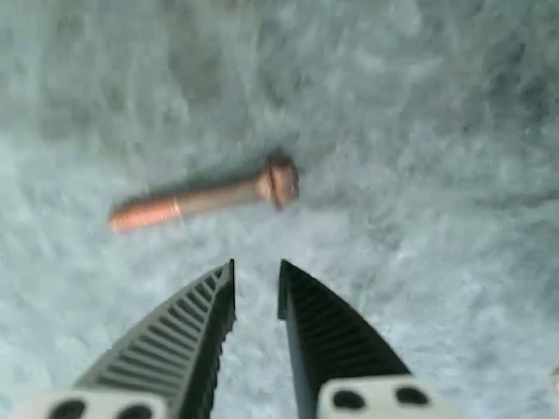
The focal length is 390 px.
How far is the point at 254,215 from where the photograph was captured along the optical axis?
15.6 centimetres

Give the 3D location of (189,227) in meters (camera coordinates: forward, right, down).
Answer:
(0.158, -0.036, 0.006)

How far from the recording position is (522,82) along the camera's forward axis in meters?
0.136

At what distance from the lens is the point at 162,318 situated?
9.7 centimetres

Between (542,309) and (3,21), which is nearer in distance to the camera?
(3,21)

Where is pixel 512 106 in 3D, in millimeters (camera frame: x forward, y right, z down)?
(139, 82, -37)

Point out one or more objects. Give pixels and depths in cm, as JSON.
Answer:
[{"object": "copper-coloured bolt", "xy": [205, 200], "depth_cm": 15.3}]

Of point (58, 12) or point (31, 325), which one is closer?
point (58, 12)

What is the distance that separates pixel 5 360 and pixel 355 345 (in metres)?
0.184

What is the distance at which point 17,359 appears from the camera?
18.8cm

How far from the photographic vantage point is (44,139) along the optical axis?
0.476ft

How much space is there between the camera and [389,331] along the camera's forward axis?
0.589 feet

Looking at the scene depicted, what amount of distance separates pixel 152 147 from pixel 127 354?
0.269ft

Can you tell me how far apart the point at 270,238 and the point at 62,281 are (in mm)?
91

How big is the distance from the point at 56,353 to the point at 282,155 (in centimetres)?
14.3

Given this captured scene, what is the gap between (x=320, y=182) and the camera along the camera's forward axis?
15.0 cm

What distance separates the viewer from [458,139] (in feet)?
0.472
